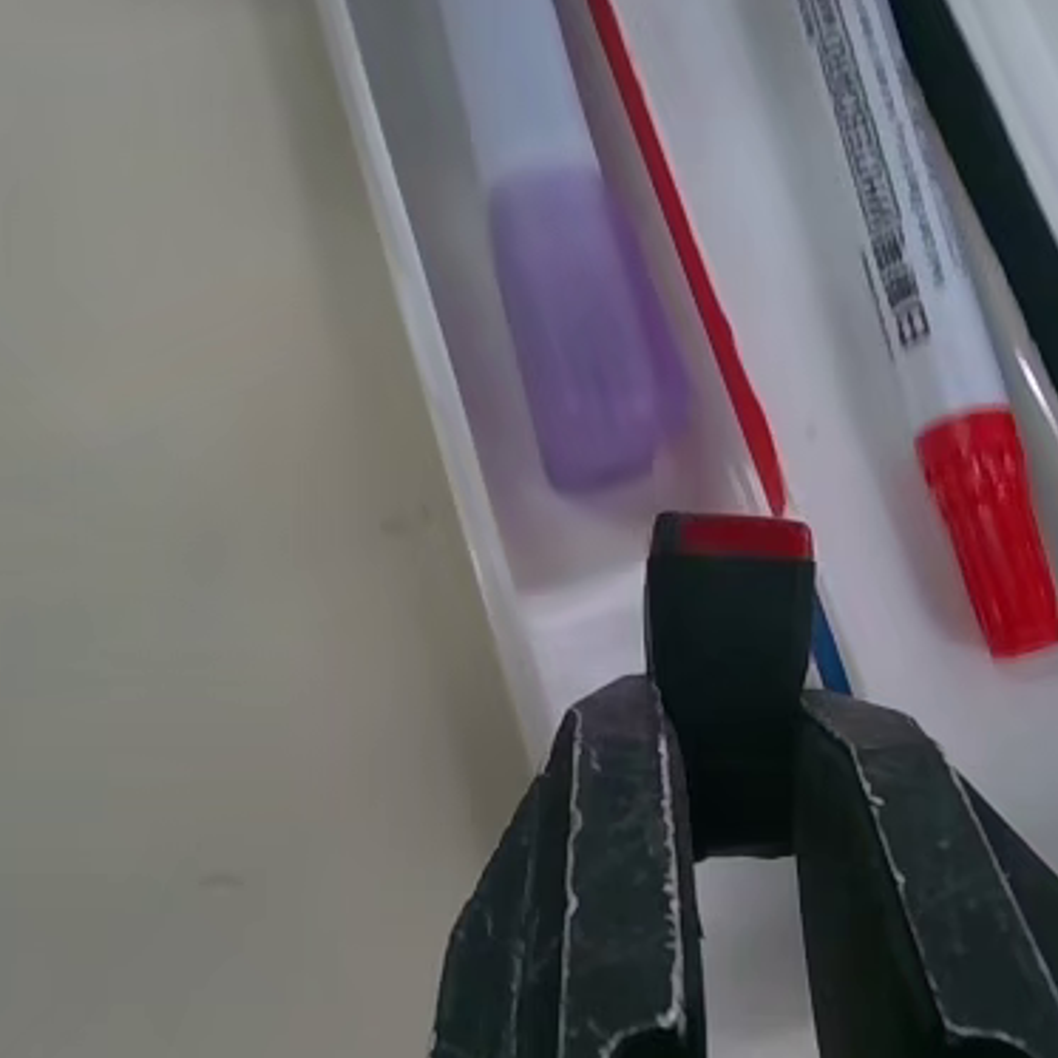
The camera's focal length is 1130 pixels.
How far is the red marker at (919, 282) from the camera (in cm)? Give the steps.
Real size ≈ 1.2 cm
Edges: (878, 294), (966, 270)
Size in the image = √((966 - 878)² + (294 - 270)²) = 91 px
Depth = focal length × real size / size in the image = 1130 × 1.2 / 91 = 14.9 cm
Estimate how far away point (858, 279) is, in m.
0.16
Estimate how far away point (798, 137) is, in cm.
16.5
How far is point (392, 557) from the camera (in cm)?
14.8
